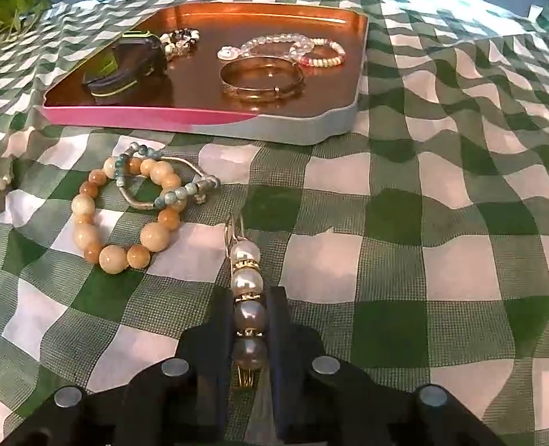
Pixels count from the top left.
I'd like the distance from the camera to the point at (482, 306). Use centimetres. 11.4
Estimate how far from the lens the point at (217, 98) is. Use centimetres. 23.7
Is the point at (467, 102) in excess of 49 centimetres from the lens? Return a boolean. False
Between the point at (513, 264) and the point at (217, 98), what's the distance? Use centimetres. 21.1
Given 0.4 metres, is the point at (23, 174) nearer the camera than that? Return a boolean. True
